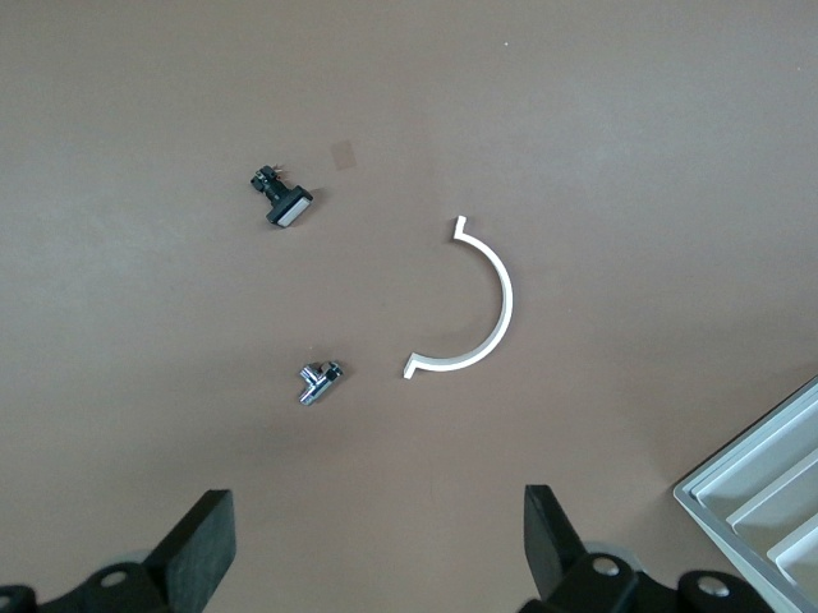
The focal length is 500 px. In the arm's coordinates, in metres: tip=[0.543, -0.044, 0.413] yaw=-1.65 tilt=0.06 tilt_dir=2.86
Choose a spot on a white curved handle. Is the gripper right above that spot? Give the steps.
White curved handle: at (441, 364)
Going straight down, the gripper lands at: (408, 311)
Error right in the image ≈ 0.036 m
Error up in the image ≈ -0.060 m
Image right, in the arm's axes = (cos(yaw), sin(yaw)) = (cos(-1.65), sin(-1.65)) = (-0.079, -0.997)
Image up, in the arm's axes = (-sin(yaw), cos(yaw)) = (0.997, -0.079)
Move = error right · image right + error up · image up = 0.036 · (-0.079, -0.997) + (-0.060) · (0.997, -0.079) = (-0.063, -0.031) m
Goal = tip + move = (0.543, -0.044) + (-0.063, -0.031) = (0.480, -0.075) m
Distance to move = √((-0.063)² + (-0.031)²) = 0.070 m
Lined up (within 0.02 m)? 0.070 ≥ 0.02, so no
